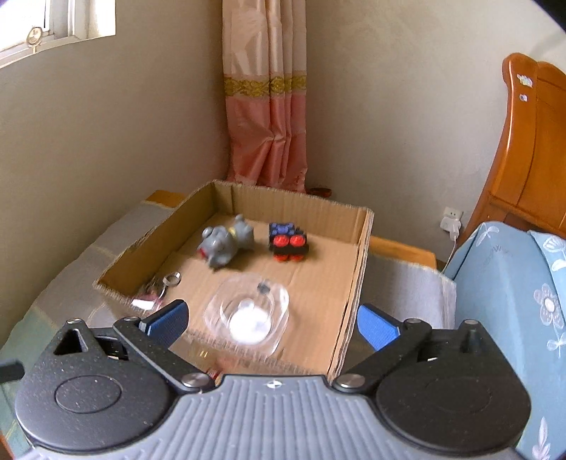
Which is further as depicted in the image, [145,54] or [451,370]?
[145,54]

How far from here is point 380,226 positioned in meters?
1.090

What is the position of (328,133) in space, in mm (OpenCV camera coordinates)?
(208, -416, 937)

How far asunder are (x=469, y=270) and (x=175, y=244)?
0.846 m

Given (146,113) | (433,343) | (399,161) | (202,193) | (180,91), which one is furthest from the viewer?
(399,161)

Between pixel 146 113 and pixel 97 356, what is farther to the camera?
pixel 146 113

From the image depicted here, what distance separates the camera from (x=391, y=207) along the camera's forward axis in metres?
1.013

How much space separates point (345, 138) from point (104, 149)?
81.4 centimetres

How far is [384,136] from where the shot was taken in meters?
0.855

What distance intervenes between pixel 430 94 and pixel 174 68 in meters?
0.803

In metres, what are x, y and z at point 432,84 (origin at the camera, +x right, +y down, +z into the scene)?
(0.542, -0.540, 0.655)

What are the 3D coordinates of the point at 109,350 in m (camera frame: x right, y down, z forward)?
(-0.060, 0.040, 0.077)

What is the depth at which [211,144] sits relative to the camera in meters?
0.751

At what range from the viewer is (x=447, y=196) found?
87.1cm

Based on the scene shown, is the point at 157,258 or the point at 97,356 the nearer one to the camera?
the point at 97,356

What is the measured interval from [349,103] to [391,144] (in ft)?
0.712

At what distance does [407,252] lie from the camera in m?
0.384

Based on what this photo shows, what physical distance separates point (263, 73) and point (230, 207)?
0.411m

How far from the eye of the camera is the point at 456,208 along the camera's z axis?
2.878 feet

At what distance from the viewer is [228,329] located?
0.259 meters

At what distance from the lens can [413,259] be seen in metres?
0.371

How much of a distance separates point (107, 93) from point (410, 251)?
61.6cm

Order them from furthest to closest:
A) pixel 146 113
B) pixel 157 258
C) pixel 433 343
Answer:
1. pixel 146 113
2. pixel 157 258
3. pixel 433 343
